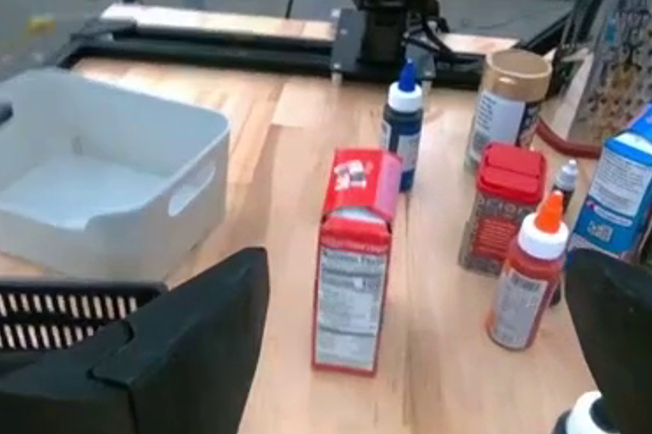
The length of the narrow red carton at 362,188 is about 0.136 m.
The depth of the narrow red carton at 362,188 is 0.303 m.
The width of the narrow red carton at 362,188 is 0.037 m.
